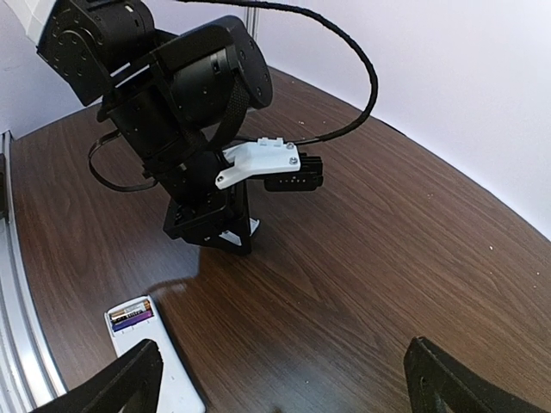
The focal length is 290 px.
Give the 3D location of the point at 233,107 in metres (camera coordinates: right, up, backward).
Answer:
(-0.029, 0.061, -0.175)

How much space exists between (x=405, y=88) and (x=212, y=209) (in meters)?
0.529

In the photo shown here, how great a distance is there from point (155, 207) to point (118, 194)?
0.068m

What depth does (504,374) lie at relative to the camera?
0.778 feet

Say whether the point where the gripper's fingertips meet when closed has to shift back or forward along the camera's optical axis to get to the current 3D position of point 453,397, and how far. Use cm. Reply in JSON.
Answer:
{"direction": "back", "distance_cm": 3.2}

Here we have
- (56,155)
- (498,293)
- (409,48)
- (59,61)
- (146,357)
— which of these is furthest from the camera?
(409,48)

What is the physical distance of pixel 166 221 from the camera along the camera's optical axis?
0.801ft

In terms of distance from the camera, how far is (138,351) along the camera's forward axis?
0.079 metres

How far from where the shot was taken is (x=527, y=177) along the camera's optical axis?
436 millimetres

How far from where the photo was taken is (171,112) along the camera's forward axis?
198 mm

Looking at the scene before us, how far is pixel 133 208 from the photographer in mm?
357

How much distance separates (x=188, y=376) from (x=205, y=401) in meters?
0.028

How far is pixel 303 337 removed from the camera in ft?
0.881

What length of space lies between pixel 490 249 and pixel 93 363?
1.797ft

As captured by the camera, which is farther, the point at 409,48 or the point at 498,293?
the point at 409,48

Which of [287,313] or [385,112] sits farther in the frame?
[385,112]

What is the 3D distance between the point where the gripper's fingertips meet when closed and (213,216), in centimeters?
15.5

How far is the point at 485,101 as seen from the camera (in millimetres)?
446

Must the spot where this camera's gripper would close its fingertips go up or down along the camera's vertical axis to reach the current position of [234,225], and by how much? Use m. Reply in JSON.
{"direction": "up", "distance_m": 0.036}

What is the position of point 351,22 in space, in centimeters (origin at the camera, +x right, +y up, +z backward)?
(16.5, 41.9, -57.0)

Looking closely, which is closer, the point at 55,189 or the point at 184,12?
the point at 55,189

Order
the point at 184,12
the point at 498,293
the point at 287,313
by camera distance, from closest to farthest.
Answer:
1. the point at 287,313
2. the point at 498,293
3. the point at 184,12

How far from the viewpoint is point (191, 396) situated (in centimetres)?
20.0

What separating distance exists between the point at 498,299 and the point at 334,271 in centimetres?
24.8

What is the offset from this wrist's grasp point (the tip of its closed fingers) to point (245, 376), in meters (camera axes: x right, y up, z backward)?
(-0.033, -0.103, -0.143)

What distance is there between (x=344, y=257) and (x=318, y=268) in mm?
38

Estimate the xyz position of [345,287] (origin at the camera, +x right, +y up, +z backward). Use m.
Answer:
(0.074, -0.094, -0.315)
